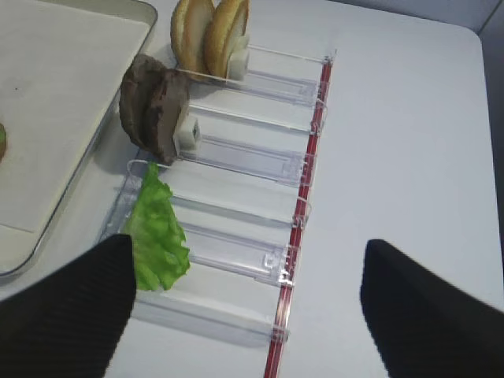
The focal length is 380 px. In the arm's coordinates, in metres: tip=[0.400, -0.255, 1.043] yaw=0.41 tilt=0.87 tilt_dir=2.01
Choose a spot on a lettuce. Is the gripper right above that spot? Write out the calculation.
Lettuce: pixel (160, 251)
Where the gripper would land: (257, 336)
Gap right in the image ~ -0.077 m
Gap up in the image ~ 0.056 m
Image right, in the arm's axes = (cos(yaw), sin(yaw)) = (cos(0.41), sin(0.41)) = (0.917, 0.399)
Image up, in the arm's axes = (-sin(yaw), cos(yaw)) = (-0.399, 0.917)
Move = gap right * image right + gap up * image up = -0.077 * (0.917, 0.399) + 0.056 * (-0.399, 0.917) = (-0.093, 0.021) m
Target = tip + move = (0.400, -0.255) + (-0.093, 0.021) = (0.307, -0.234) m
Length of the move = sqrt((-0.093)**2 + 0.021**2) = 0.095 m
Lined up (within 0.02 m)? 0.095 >= 0.02, so no
